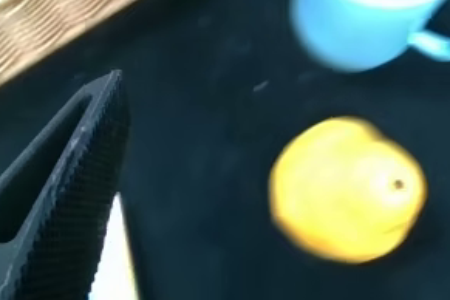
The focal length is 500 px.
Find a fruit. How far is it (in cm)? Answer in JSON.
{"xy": [348, 192], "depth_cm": 21.8}
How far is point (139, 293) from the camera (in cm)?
25.7
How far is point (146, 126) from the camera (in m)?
0.290
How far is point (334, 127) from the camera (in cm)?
24.7
